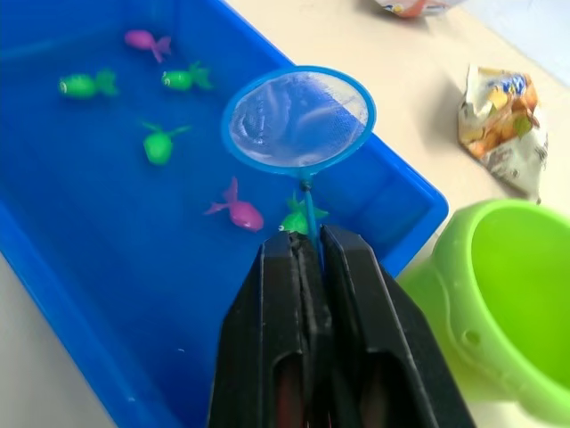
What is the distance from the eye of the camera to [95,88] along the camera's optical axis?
259 millimetres

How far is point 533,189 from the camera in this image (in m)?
0.340

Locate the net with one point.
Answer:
(298, 120)

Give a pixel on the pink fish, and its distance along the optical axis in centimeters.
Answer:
[236,213], 23.5 centimeters

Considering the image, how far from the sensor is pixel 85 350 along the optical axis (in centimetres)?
12.1

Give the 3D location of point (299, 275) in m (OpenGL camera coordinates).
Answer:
(0.003, -0.013, -0.070)

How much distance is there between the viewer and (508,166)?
0.347 meters

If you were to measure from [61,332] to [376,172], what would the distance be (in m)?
0.192

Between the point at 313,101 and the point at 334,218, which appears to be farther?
the point at 334,218

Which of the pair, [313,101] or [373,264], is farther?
[313,101]

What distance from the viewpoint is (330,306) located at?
68 millimetres

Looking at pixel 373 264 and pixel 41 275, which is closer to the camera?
pixel 373 264

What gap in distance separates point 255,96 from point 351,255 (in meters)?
0.135

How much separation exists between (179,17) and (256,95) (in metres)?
0.153

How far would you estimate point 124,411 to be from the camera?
0.374 feet

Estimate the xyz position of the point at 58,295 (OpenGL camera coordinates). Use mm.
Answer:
(-85, -32, -129)

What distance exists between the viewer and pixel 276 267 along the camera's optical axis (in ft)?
0.228

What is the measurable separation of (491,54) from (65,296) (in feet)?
1.916

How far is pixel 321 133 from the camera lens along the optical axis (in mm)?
171
